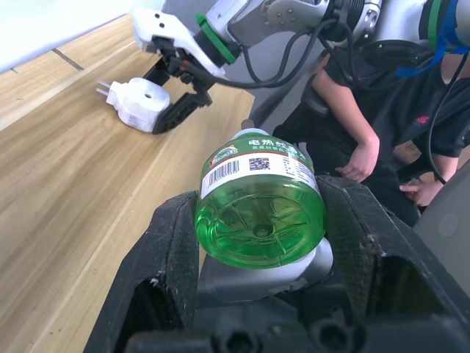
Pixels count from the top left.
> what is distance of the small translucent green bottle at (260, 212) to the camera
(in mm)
91 millimeters, roughly.
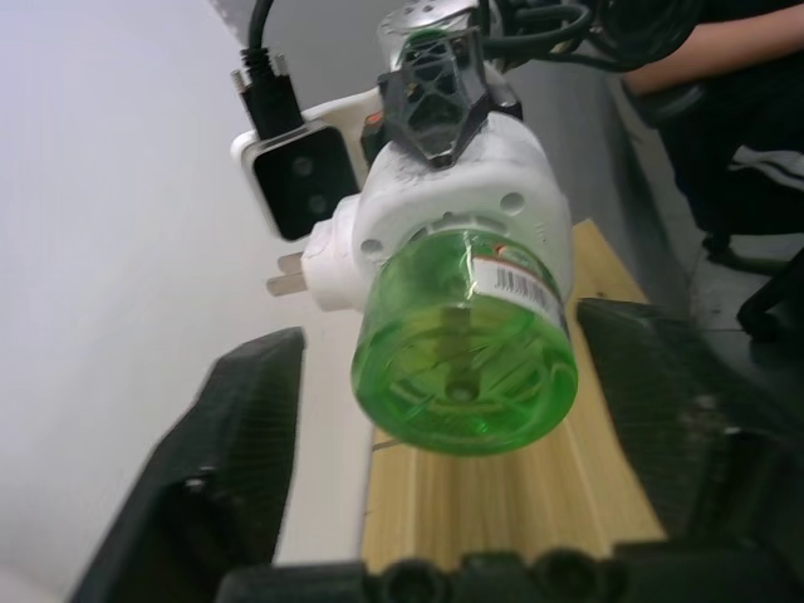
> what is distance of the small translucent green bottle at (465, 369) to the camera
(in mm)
94 millimeters, roughly.
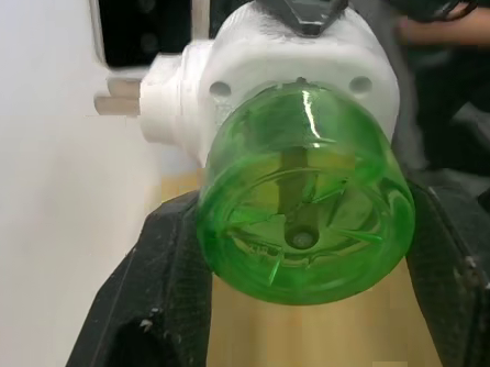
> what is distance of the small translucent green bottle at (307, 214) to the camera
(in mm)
82 millimeters, roughly.
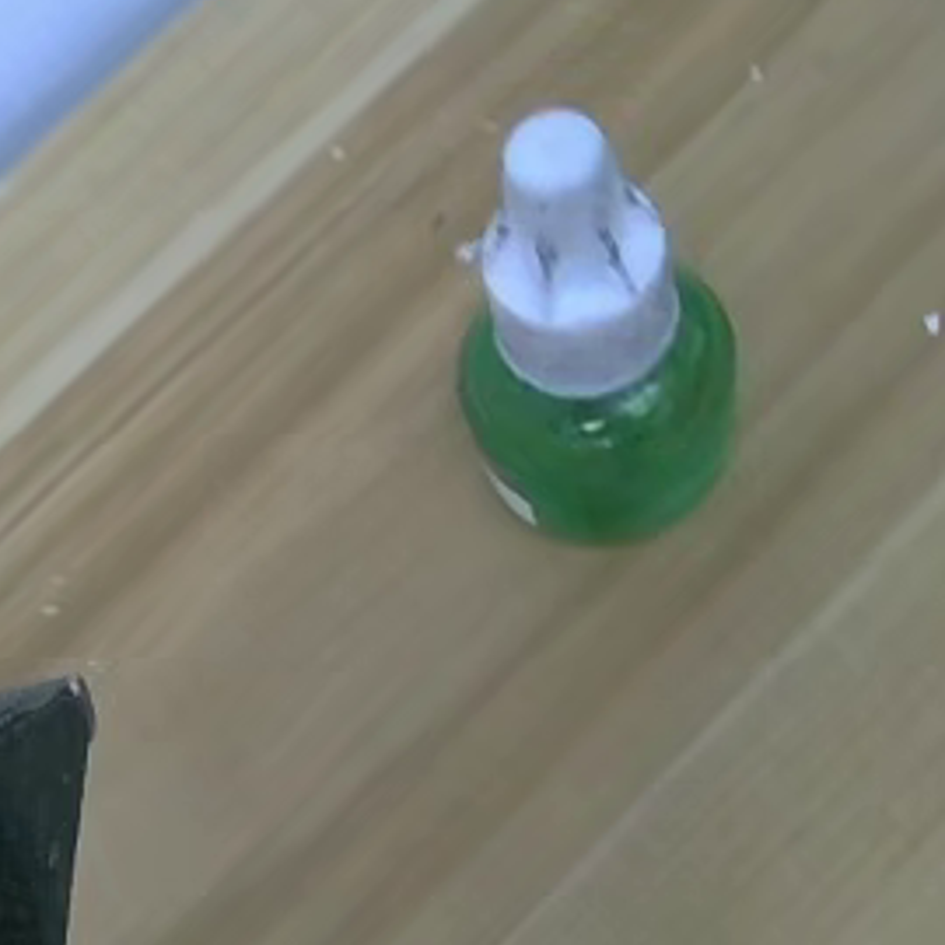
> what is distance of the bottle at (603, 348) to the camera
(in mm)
192 millimeters, roughly.
